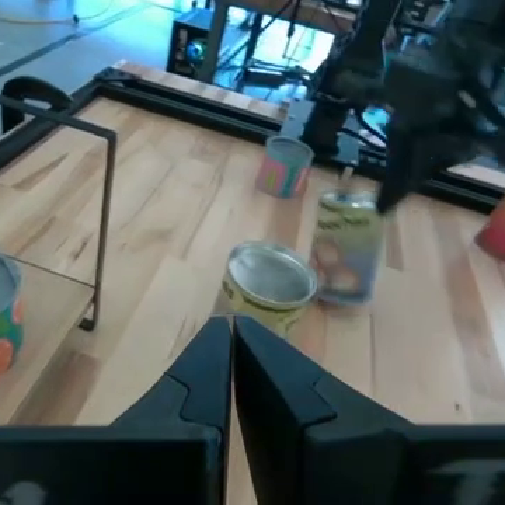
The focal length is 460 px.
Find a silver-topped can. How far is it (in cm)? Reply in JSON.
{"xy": [270, 285], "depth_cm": 33.2}
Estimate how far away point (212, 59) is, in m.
2.096
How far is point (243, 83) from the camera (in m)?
2.895
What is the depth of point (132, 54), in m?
3.491
